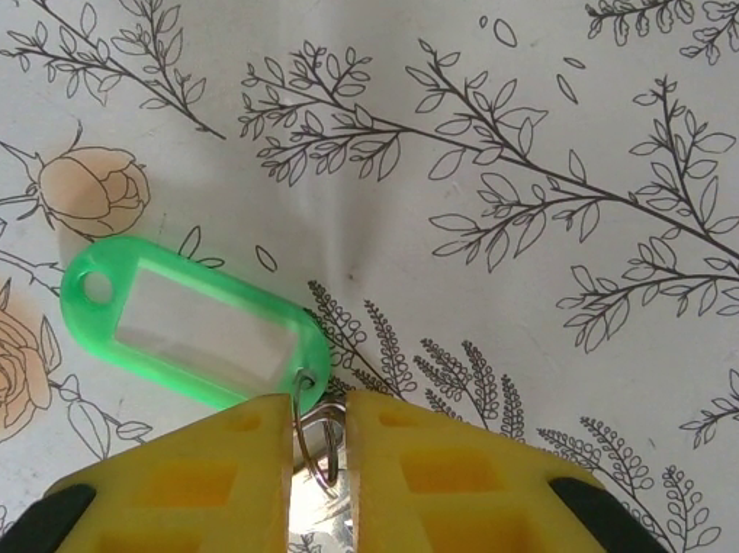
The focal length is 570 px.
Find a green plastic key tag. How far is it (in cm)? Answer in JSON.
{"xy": [243, 312], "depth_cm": 9.9}
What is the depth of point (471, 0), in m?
0.094
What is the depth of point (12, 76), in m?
0.096
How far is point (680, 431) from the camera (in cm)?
10.0
